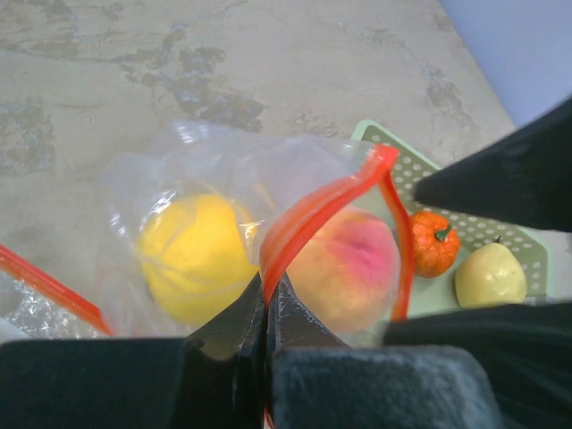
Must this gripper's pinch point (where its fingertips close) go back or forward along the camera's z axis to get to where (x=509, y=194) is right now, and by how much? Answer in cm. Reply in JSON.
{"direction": "forward", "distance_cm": 2.2}

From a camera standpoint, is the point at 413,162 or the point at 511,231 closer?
the point at 413,162

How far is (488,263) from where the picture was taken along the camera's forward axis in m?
0.401

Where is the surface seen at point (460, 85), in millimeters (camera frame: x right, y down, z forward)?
(305, -237, 617)

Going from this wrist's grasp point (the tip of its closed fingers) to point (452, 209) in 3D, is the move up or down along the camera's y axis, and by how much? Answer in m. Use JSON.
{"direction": "up", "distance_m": 0.029}

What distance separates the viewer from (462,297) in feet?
1.367

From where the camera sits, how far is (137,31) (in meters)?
0.399

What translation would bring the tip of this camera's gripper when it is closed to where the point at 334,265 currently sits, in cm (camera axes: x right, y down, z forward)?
(3.2, 0.2, 4.2)

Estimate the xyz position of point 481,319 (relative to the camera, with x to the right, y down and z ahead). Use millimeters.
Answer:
(55, 29, 99)

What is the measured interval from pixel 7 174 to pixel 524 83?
79.5 centimetres

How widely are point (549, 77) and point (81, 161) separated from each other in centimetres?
74.2

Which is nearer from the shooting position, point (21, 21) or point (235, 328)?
point (235, 328)

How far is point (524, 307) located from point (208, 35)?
1.507 ft

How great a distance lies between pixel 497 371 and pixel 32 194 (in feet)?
1.173

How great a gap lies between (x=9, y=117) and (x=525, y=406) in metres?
0.419

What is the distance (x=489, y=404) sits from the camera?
0.030m

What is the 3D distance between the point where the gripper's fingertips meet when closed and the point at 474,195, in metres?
0.113

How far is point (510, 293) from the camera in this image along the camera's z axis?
386 millimetres

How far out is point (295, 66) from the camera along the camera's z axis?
0.476m

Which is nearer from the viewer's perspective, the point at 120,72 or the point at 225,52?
the point at 120,72

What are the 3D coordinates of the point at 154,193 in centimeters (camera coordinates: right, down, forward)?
(-13.2, -2.3, 33.6)

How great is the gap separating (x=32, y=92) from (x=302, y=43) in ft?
1.114

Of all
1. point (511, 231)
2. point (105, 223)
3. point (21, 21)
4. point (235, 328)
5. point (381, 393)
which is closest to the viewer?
point (381, 393)

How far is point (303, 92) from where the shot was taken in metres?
0.466

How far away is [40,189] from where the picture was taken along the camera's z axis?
30.6 centimetres

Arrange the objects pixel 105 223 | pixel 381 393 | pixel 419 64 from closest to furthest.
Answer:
pixel 381 393 < pixel 105 223 < pixel 419 64

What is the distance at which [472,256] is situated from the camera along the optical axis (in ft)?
1.379
